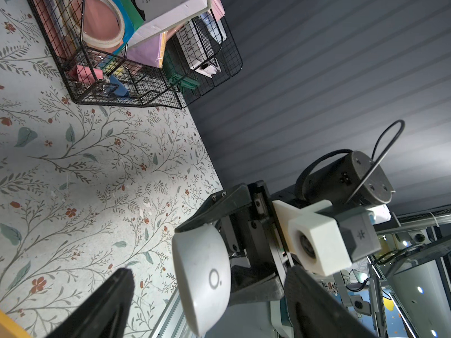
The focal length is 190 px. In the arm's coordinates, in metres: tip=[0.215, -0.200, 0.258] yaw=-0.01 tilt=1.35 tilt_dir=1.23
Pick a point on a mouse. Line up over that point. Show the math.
Mouse: pixel (201, 277)
Going straight down, the gripper lands at: (18, 312)
Gap right in the picture ≈ 0.017 m
Gap up in the picture ≈ 0.005 m
Picture right, in the arm's axes = (cos(yaw), sin(yaw)) = (cos(-0.01), sin(-0.01)) = (1.000, -0.010)
Picture up, in the arm's axes = (-sin(yaw), cos(yaw)) = (0.010, 1.000)
Move = gap right * picture right + gap up * picture up = 0.017 * (1.000, -0.010) + 0.005 * (0.010, 1.000) = (0.017, 0.005) m
Goal = tip + move = (0.215, -0.200) + (0.017, 0.005) = (0.232, -0.195) m
Length of the move = sqrt(0.017^2 + 0.005^2) = 0.018 m
Already lined up (within 0.02 m)? 0.018 < 0.02, so yes
